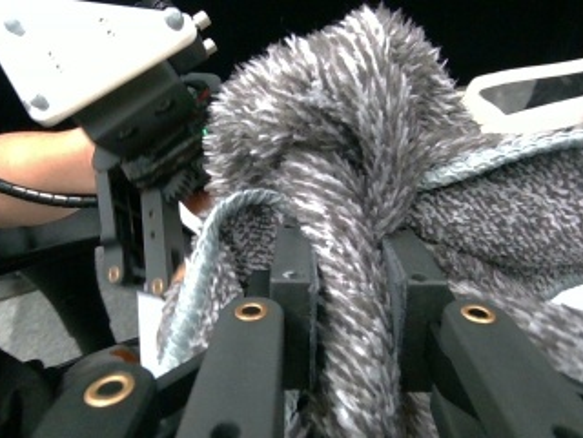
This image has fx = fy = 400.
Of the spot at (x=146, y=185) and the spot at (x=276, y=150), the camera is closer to the spot at (x=276, y=150).
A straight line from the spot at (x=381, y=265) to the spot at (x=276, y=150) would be 3.5 cm long.
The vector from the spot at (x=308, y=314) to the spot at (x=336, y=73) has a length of 5.2 cm.
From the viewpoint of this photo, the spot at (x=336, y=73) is 8.6 cm away.
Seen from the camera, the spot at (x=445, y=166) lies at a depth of 9.3 cm.
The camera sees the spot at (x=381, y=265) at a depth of 8.6 cm.
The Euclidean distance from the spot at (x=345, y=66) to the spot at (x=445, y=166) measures 3.3 cm.
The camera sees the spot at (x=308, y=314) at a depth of 7.4 cm.
